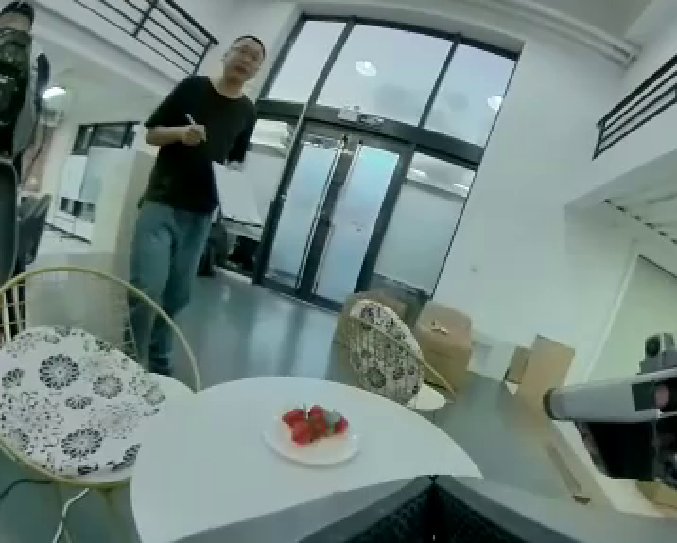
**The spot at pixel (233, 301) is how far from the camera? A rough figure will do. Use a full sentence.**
From the viewpoint of this photo, the spot at pixel (233, 301) is 354 cm away.

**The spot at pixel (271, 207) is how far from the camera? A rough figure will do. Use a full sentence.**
From the viewpoint of this photo, the spot at pixel (271, 207) is 440 cm away.

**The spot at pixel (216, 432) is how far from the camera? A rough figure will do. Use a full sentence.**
From the viewpoint of this photo, the spot at pixel (216, 432) is 36 cm away.

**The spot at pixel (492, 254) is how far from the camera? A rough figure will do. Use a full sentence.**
From the viewpoint of this photo, the spot at pixel (492, 254) is 320 cm away.

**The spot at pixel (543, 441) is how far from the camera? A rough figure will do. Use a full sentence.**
From the viewpoint of this photo, the spot at pixel (543, 441) is 173 cm away.

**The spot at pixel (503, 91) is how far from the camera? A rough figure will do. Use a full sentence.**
From the viewpoint of this photo, the spot at pixel (503, 91) is 343 cm away.

